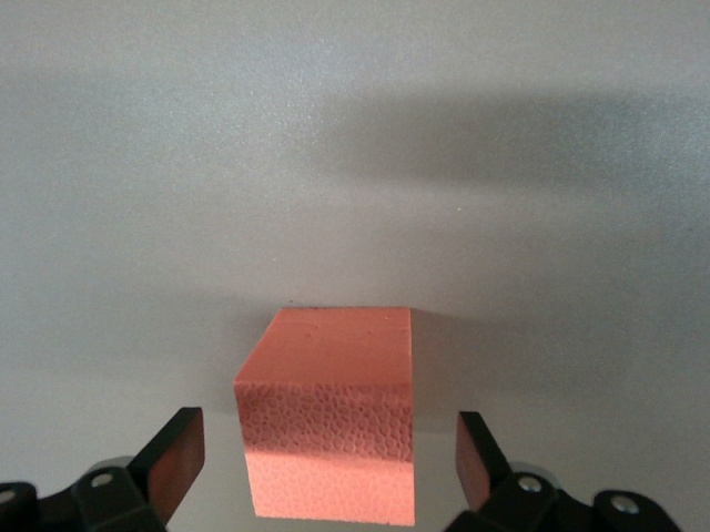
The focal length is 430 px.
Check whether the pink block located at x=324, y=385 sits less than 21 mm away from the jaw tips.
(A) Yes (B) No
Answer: (B)
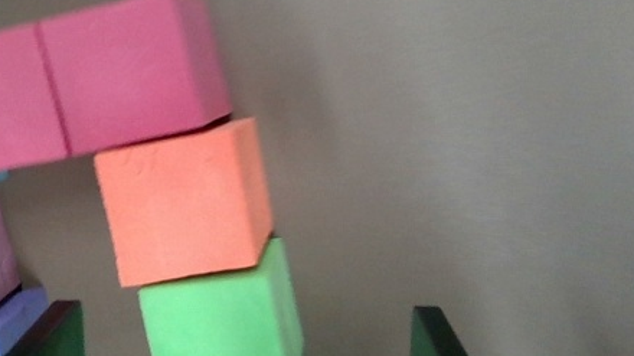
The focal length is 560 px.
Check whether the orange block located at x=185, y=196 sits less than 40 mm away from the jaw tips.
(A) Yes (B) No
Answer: (B)
